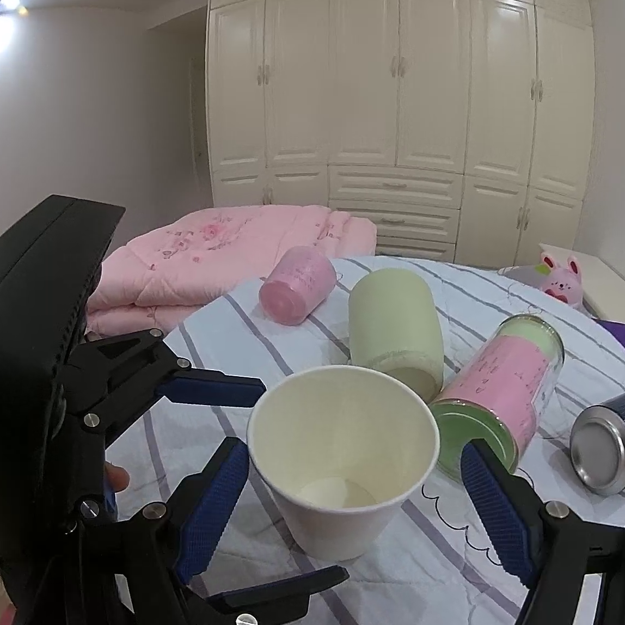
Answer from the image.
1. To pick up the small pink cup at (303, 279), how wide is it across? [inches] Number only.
2.4
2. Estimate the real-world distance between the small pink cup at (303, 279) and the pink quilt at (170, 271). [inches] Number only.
27.8
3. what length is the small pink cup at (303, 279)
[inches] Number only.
3.4
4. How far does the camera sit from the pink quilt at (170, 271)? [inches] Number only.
32.7
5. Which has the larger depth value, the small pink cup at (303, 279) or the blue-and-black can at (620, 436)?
small pink cup
